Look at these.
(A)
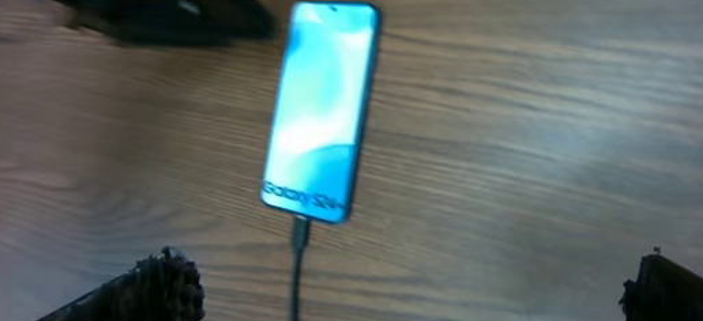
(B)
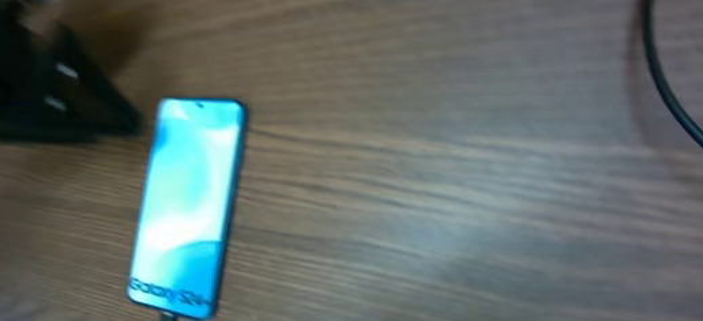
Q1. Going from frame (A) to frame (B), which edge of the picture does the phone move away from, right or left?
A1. right

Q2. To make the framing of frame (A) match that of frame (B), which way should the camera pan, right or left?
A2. right

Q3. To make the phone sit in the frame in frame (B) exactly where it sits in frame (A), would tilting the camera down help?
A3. yes

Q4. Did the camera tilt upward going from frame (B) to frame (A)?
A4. no

